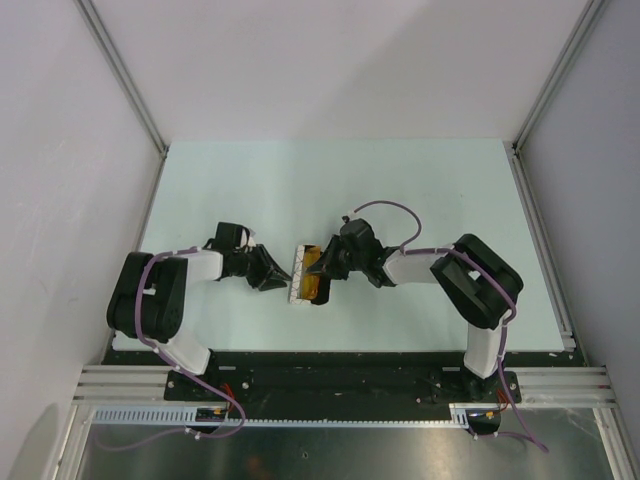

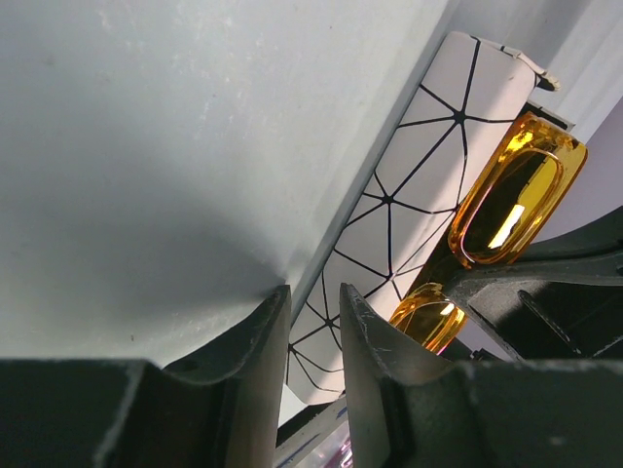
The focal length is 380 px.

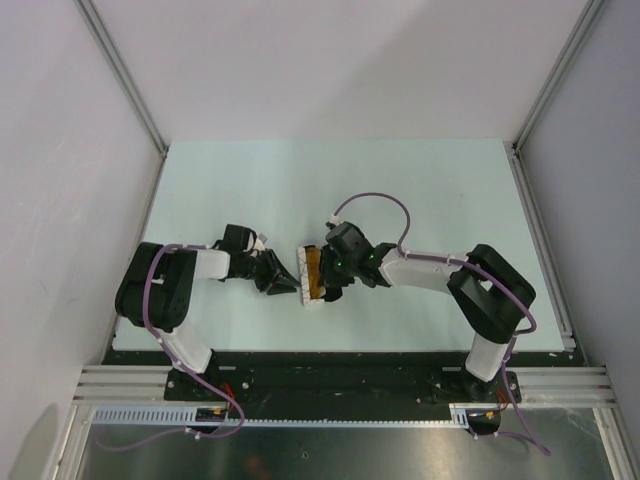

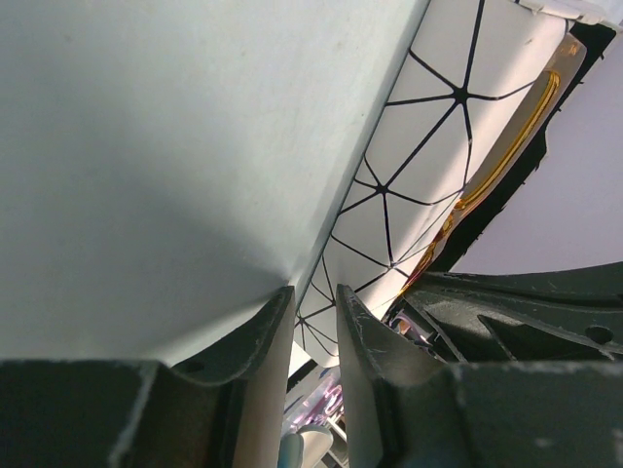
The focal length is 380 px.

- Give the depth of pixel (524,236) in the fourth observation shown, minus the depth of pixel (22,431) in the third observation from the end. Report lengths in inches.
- 29.3 inches
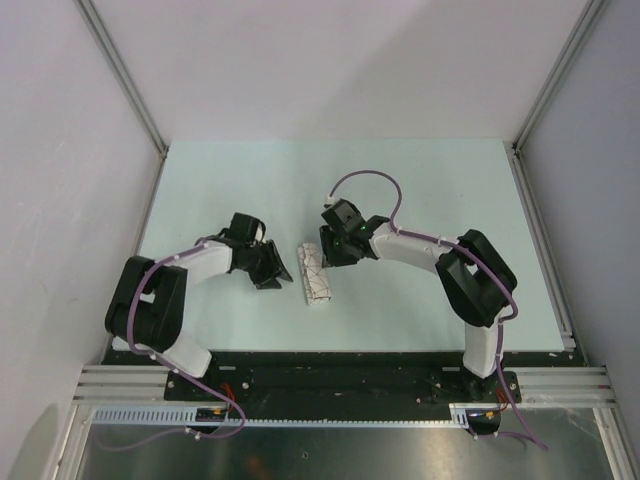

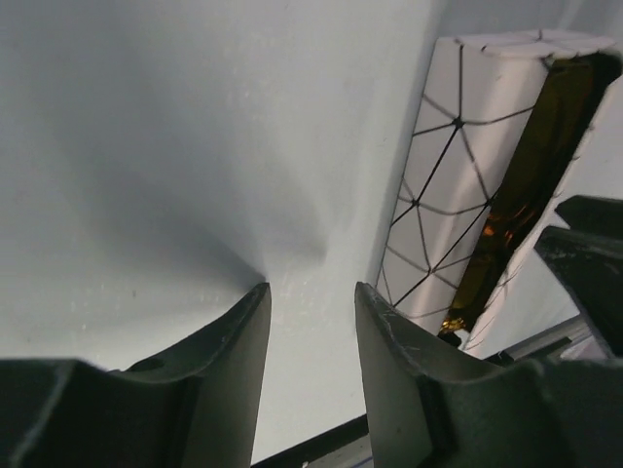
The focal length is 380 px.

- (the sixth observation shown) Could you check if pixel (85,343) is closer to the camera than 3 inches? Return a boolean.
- false
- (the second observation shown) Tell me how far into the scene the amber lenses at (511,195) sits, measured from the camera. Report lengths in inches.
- 6.0 inches
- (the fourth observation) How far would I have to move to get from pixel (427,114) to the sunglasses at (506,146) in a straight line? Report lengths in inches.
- 1.8 inches
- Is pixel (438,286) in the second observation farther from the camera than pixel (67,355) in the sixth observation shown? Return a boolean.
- true
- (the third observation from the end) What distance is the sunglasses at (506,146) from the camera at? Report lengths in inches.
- 5.3 inches
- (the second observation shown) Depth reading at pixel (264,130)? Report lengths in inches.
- 3.6 inches
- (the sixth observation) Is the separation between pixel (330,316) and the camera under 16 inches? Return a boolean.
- true
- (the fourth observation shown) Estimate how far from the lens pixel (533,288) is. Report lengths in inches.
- 7.2 inches
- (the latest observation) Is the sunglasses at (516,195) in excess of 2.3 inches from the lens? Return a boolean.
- true
